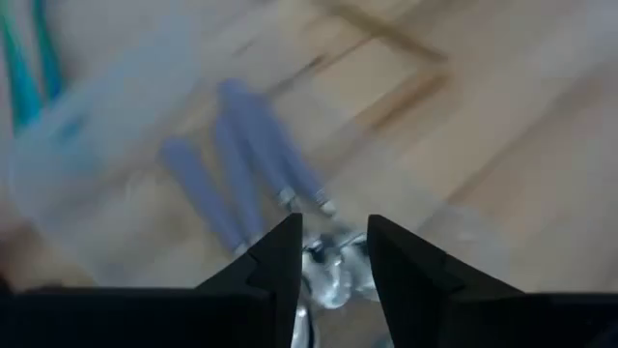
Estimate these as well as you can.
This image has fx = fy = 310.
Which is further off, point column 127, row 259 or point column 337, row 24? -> Point column 337, row 24
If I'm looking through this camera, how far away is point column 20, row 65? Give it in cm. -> About 20.1 centimeters
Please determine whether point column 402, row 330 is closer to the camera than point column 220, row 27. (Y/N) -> Y
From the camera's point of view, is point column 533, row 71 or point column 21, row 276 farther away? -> Point column 533, row 71
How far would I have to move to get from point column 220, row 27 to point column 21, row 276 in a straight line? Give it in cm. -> About 20.6 centimeters
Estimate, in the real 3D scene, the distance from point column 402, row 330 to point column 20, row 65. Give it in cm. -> About 26.9 centimeters
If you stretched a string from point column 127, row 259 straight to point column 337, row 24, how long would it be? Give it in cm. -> About 22.6 centimeters
